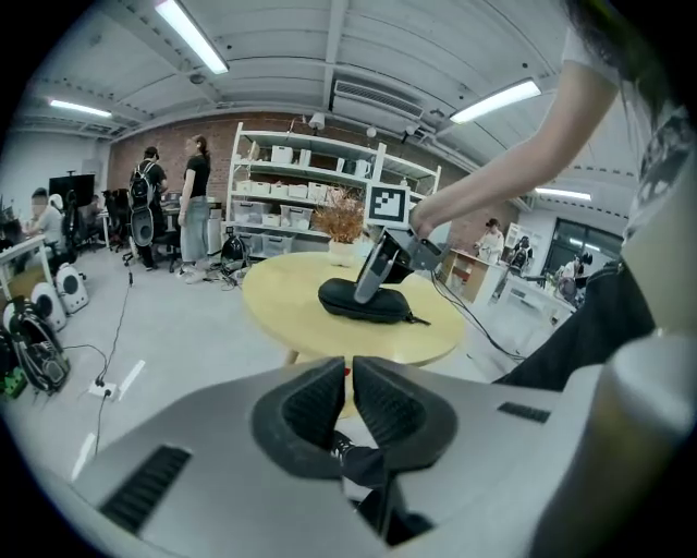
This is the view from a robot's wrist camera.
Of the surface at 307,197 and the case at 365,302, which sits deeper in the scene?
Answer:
surface at 307,197
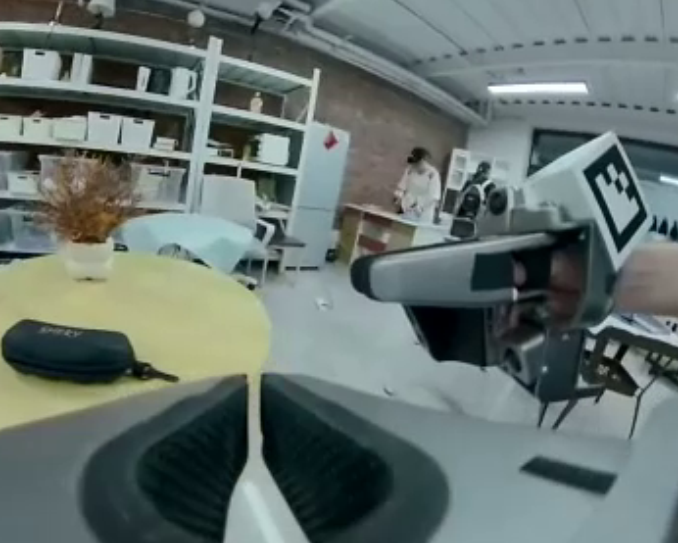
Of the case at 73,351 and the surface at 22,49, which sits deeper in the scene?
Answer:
surface at 22,49
